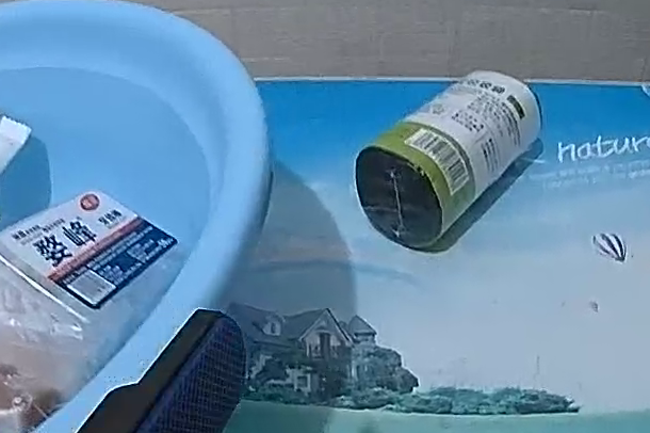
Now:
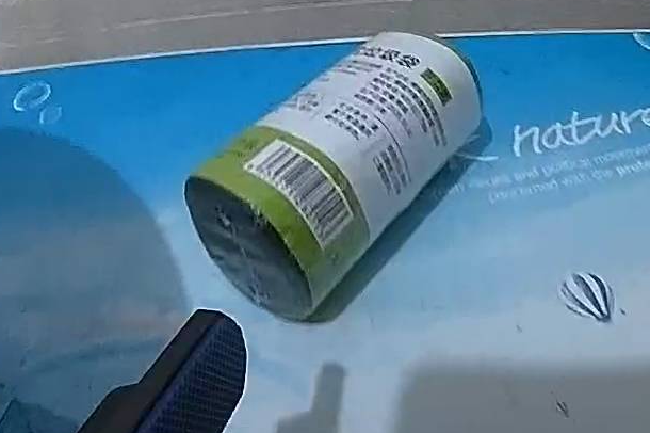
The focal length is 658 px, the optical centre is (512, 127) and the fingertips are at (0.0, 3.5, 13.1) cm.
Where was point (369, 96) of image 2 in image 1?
[476, 108]
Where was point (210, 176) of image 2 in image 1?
[384, 146]
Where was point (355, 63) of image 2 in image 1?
[462, 88]
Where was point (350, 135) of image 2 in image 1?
[467, 130]
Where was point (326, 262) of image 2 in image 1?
[451, 208]
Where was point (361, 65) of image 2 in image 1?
[467, 90]
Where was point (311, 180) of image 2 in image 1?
[447, 153]
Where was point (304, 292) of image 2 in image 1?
[436, 225]
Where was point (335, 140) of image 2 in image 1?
[458, 131]
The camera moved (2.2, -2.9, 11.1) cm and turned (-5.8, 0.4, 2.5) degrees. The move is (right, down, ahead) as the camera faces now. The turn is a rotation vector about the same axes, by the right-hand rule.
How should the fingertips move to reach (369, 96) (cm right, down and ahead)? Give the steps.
In image 1: (476, 108)
Lens distortion: small
Without the rotation = (476, 108) rotated by (5.8, -0.4, -2.5) degrees = (469, 43)
Shift in x = 469 - 369 = 100 px
Pixels from centre = 469 - 512 = -43 px
Depth = (focal length · move right - pixels from centre · move ahead) / shift = (658 · 2.2 - (-43) · 11.1) / 100 = (1447.6 - (-477.3)) / 100 = 1924.9 / 100 = 19.2 cm
Right of the camera = (x - centre x) · depth / focal length = (369 - 512) · 19.2 / 658 = -4.2 cm
Down from the camera = (y - centre y) · depth / focal length = (96 - 127) · 19.2 / 658 = -0.9 cm
From the fingertips = (right, down, depth) - fingertips = (-4.2, -0.9, 19.2) - (0.0, 3.5, 13.1) = (-4.2, -4.4, 6.1) cm
Between the fingers? no
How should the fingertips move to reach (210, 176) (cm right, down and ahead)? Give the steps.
In image 1: (384, 146)
Lens distortion: too large to triangulate
Estimated depth ≈ 15.5 cm
Right of the camera ≈ -7.7 cm
Down from the camera ≈ 1.3 cm
From the fingertips = (right, down, depth) - fingertips = (-7.7, 1.3, 15.5) - (0.0, 3.5, 13.1) = (-7.7, -2.2, 2.4) cm
Between the fingers? no
